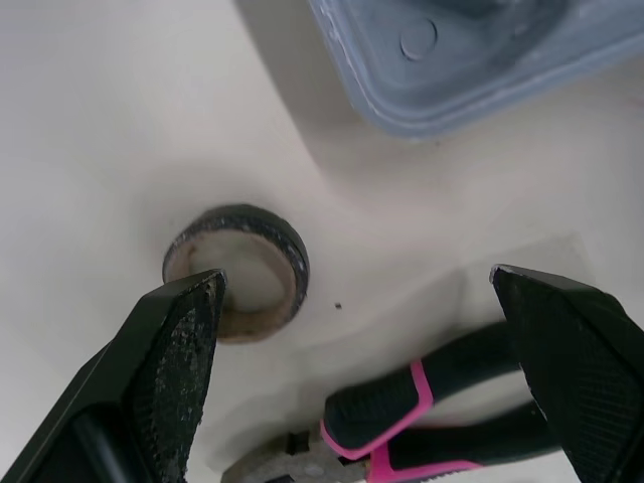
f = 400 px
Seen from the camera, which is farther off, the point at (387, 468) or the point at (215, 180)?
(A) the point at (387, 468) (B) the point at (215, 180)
A
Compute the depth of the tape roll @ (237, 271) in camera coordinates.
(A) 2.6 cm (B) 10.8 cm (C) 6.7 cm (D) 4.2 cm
B
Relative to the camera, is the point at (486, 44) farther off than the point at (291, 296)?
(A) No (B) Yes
A
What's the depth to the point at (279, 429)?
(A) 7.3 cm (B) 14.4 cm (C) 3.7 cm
B
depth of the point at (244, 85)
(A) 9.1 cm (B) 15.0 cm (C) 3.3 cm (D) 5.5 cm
A
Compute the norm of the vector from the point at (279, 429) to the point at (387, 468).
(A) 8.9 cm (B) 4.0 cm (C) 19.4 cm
B
